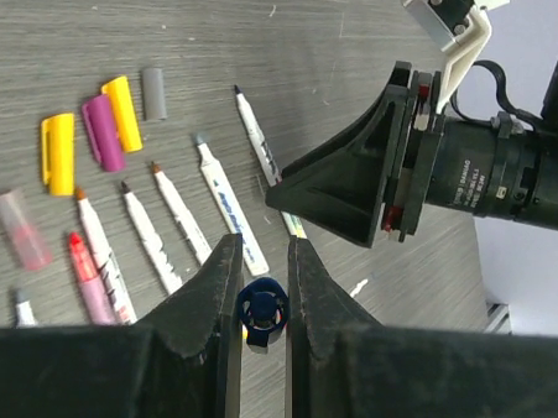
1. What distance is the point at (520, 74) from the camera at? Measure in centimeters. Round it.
61 centimeters
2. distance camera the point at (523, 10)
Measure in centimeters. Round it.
59 centimeters
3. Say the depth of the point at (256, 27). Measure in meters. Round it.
0.36 meters
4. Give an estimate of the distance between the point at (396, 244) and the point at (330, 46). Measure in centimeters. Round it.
20 centimeters
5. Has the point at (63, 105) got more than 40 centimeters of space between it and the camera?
no
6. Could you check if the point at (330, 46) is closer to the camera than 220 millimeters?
no
